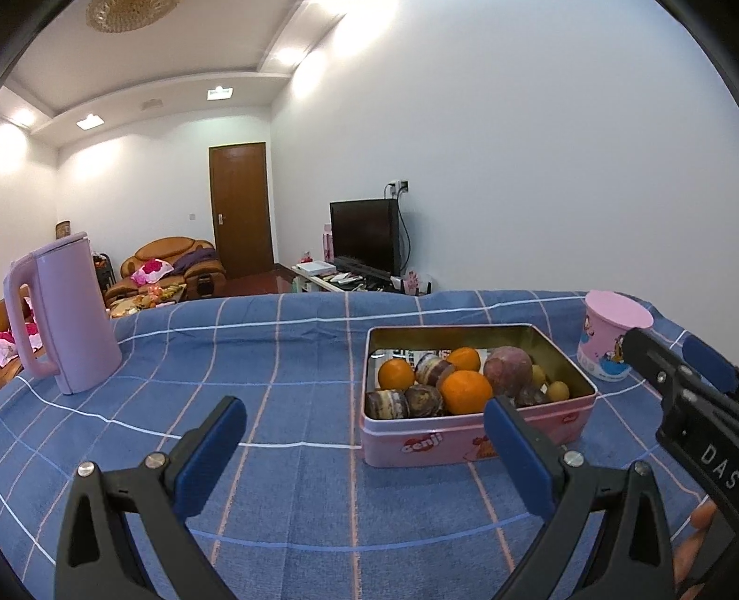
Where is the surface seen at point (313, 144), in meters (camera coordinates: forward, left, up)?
(2.571, 0.557, 1.576)

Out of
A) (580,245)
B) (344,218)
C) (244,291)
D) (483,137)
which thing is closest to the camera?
(580,245)

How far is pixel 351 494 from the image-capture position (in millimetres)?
164

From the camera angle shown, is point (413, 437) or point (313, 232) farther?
point (313, 232)

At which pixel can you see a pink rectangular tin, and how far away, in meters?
[466, 442], 0.178 meters

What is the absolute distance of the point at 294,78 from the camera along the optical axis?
106.10 inches

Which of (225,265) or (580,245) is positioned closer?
(580,245)

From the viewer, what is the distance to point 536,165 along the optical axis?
922 mm

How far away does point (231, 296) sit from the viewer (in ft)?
10.651

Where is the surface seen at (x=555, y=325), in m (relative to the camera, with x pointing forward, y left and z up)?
(0.336, -0.257, -0.032)

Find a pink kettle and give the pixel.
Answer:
(66, 319)

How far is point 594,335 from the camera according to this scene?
0.261 m

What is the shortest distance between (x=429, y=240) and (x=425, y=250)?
0.070m

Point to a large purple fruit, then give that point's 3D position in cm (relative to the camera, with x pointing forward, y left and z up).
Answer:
(507, 371), at (23.8, -12.7, -6.4)

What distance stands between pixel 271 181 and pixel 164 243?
1.841 meters

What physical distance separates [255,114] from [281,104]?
0.646 meters

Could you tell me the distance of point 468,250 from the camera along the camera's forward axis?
1.325 meters

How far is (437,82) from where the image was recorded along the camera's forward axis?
1.199 meters

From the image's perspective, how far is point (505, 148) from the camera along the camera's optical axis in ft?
3.342

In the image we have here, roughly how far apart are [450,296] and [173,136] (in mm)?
4526
